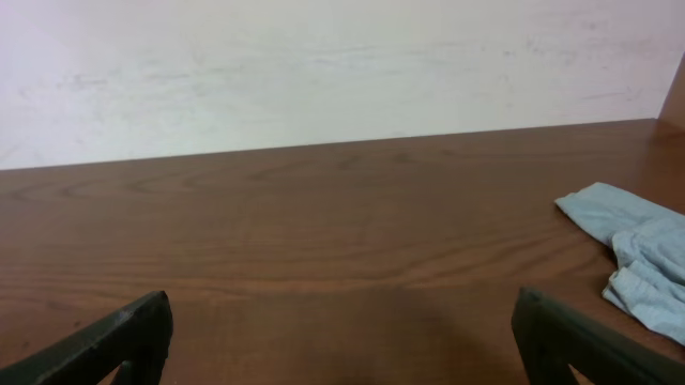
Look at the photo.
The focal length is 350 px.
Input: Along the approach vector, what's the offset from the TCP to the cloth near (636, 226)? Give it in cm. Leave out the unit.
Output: 23.4
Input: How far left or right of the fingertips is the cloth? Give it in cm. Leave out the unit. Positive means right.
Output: 30.1
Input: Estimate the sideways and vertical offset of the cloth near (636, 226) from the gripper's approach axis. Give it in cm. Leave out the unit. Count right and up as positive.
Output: 30.1, -10.7
